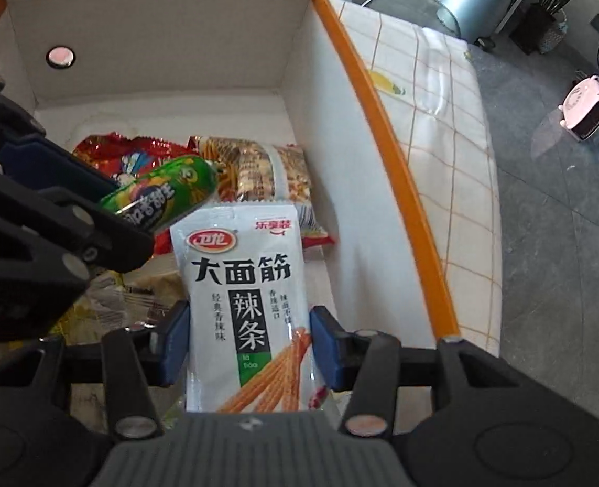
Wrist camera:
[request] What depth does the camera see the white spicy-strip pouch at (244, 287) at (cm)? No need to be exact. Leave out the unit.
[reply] 15
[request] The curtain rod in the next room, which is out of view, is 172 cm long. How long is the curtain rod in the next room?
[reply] The curtain rod is 172 cm long.
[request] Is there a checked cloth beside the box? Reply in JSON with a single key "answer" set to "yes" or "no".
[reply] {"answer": "yes"}
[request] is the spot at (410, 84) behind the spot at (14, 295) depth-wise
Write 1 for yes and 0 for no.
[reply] 1
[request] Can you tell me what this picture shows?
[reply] A gripper with dark jaws holds a white snack pouch over an open box containing other colourful snack packets, next to a checked cloth and a grey floor.
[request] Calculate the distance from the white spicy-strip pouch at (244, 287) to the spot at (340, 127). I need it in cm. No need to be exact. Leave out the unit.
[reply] 12
